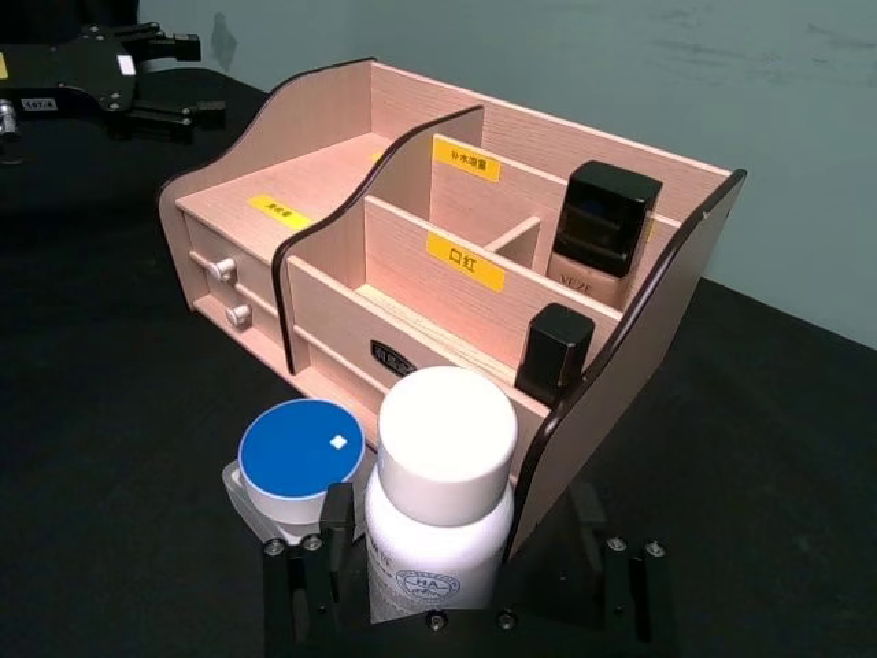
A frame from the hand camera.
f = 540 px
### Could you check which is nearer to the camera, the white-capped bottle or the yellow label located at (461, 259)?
the white-capped bottle

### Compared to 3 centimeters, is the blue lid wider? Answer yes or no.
yes

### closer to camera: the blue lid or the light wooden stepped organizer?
the blue lid

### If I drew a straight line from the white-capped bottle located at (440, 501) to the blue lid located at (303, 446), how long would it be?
around 11.8 centimeters

